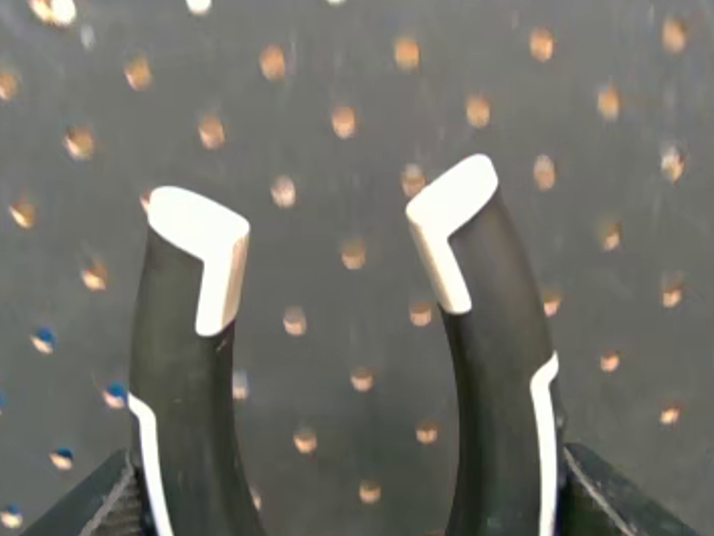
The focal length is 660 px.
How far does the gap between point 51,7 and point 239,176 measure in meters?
0.047

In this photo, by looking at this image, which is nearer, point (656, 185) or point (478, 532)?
point (478, 532)

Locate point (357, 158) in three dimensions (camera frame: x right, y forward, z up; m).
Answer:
(0.000, 0.128, 0.021)

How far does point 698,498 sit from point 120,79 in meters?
0.150

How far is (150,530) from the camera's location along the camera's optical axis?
84 mm

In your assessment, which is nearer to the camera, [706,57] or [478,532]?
[478,532]

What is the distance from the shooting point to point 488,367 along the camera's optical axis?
0.081m

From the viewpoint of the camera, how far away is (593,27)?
0.125 meters

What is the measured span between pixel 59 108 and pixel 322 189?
5.3 centimetres

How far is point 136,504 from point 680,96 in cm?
12.1

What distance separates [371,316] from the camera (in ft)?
0.442

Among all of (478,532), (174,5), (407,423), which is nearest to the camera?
(478,532)

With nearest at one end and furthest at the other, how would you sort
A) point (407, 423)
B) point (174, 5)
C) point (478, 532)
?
point (478, 532)
point (174, 5)
point (407, 423)

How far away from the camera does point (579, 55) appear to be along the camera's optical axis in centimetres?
12.6

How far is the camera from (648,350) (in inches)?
5.50

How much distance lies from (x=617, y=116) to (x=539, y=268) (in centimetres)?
3.3

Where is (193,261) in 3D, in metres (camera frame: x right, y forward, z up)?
(-0.020, 0.078, 0.001)

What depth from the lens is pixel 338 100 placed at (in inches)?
4.93

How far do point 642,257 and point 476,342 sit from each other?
2.78 inches

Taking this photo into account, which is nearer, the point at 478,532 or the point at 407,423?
the point at 478,532

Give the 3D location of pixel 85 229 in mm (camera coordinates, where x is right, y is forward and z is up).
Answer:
(-54, 127, 8)

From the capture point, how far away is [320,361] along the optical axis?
0.446ft

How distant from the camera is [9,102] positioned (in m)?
0.121
